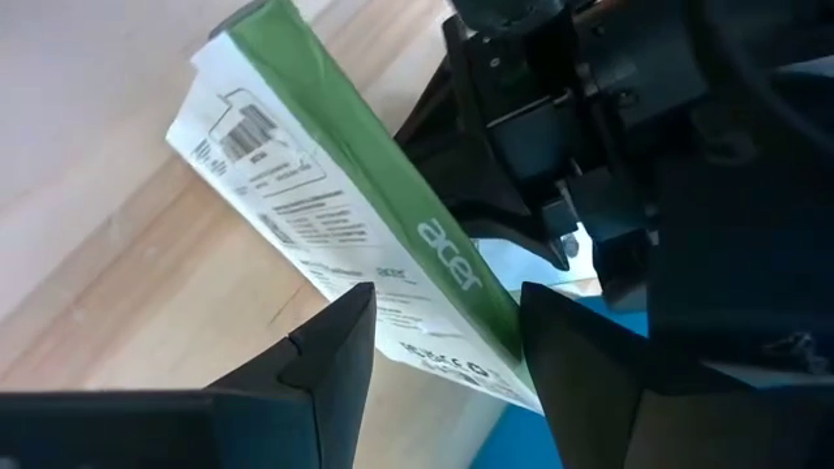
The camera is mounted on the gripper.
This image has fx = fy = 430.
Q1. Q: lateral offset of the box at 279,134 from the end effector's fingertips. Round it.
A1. 4 centimeters to the left, approximately.

